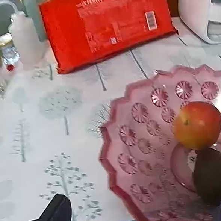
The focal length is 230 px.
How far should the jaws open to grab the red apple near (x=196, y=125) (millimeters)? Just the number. 65
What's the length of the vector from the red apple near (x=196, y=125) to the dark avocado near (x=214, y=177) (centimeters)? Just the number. 7.7
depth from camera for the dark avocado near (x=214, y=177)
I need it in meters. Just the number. 0.255
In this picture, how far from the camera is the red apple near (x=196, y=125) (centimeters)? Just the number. 29.8
